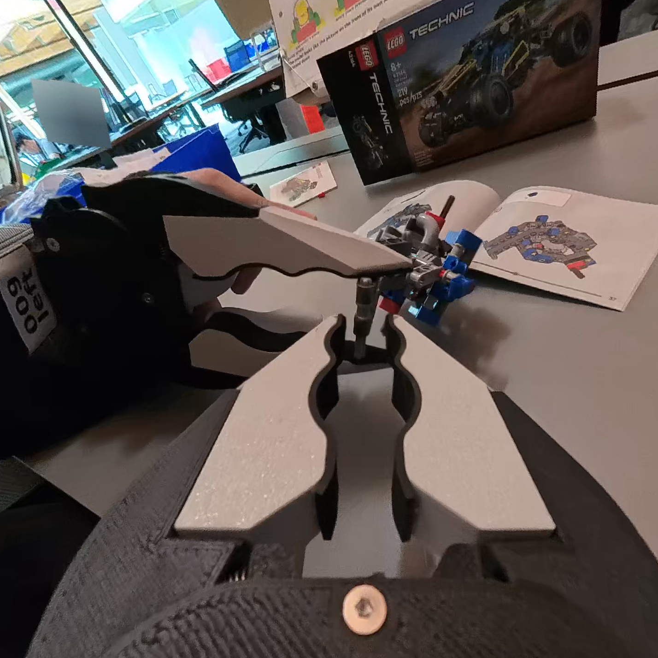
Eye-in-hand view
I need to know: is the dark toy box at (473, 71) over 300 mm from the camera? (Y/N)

Y

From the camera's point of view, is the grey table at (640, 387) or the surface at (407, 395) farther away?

the grey table at (640, 387)

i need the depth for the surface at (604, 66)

458 mm

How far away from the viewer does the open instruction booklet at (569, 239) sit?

246 mm

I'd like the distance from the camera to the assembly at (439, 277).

187 mm

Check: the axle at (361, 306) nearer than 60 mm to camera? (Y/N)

N

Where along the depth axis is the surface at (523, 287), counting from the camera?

242 mm

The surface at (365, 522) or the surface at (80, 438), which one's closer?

the surface at (365, 522)

